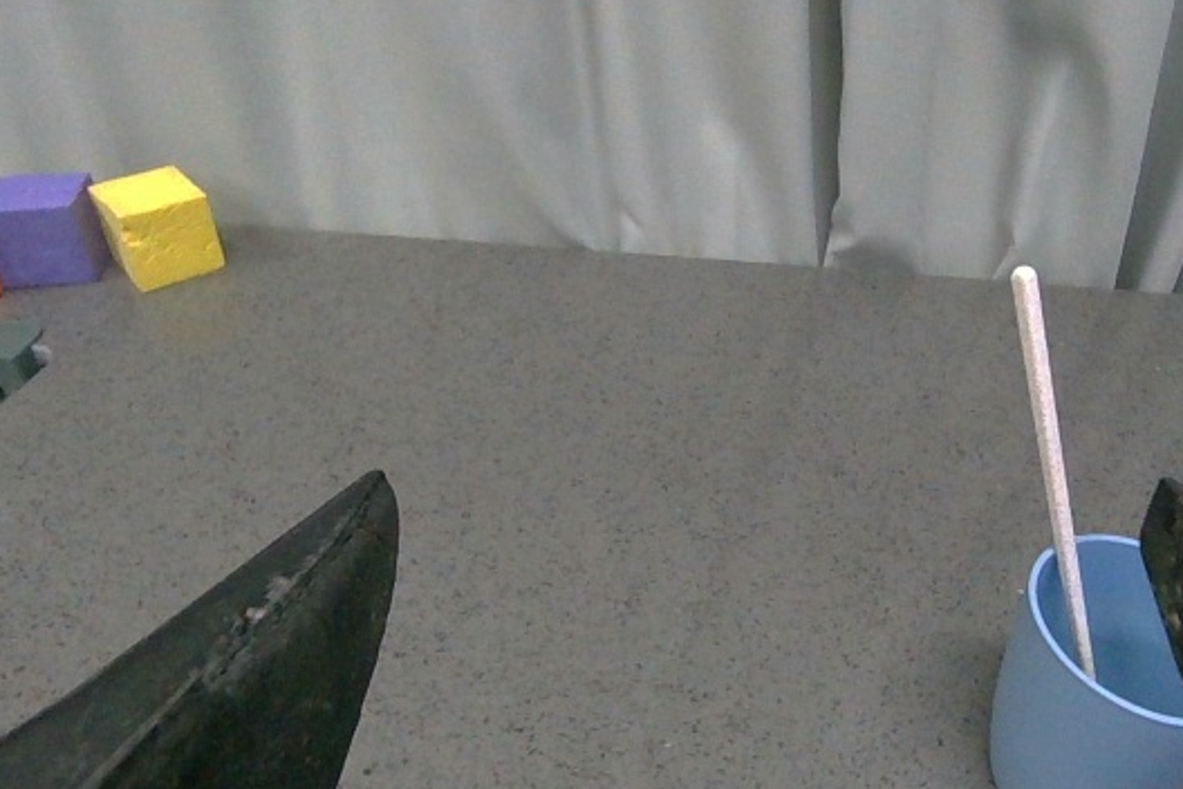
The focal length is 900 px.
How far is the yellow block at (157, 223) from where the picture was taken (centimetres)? 61.6 centimetres
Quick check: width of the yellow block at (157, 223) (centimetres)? 6.9 centimetres
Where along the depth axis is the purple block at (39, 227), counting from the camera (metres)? 0.607 metres
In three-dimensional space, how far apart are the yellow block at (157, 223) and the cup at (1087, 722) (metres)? 0.629 metres
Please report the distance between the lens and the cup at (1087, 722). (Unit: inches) 11.2 inches
